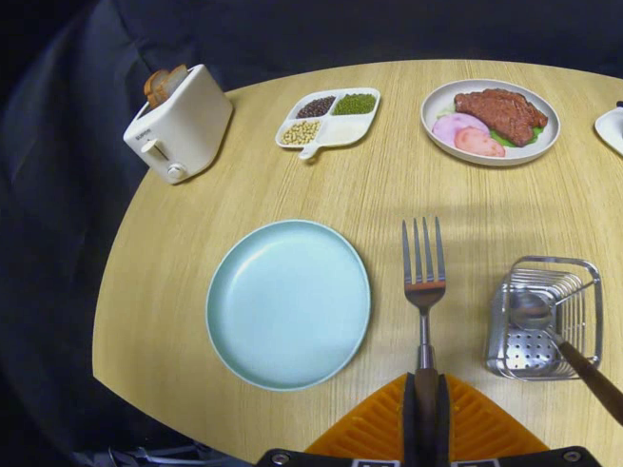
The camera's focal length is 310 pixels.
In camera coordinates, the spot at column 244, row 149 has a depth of twenty-one inches.
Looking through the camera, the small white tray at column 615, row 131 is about eleven inches away.
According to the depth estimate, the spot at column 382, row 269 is thirteen inches from the camera.
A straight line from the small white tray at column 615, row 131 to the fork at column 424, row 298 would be seventeen inches long.
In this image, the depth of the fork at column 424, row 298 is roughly six inches.
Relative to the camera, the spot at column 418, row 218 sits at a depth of thirteen inches.
